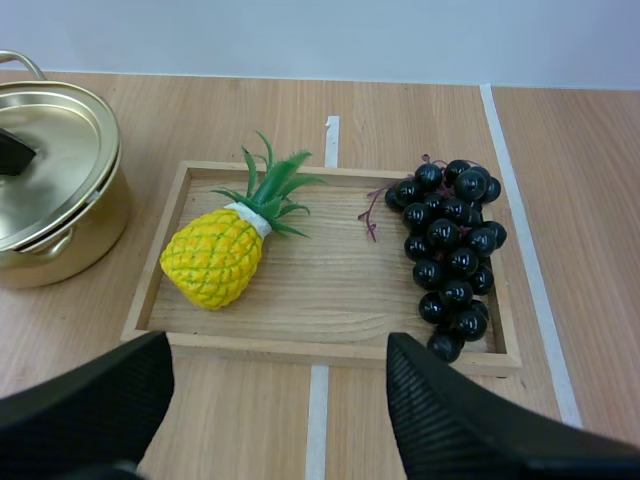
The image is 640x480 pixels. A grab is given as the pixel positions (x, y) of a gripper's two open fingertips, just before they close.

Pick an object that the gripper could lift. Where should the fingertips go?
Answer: [[186, 219], [289, 271]]

